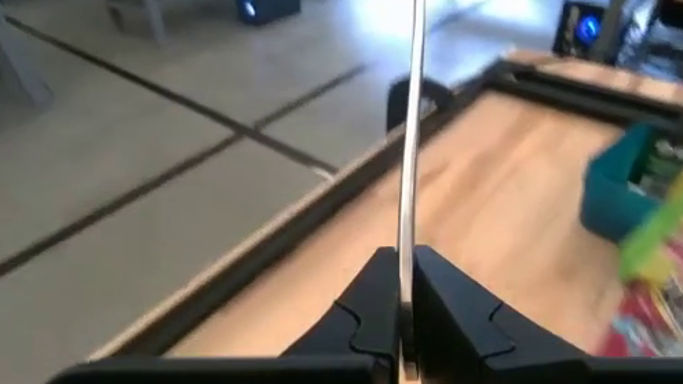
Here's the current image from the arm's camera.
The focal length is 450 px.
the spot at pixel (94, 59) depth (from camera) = 320.1 centimeters
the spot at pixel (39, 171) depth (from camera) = 213.5 centimeters
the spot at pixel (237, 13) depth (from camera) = 385.2 centimeters
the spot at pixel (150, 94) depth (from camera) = 273.2 centimeters
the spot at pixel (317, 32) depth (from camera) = 342.3 centimeters
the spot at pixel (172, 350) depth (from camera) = 34.7 centimeters
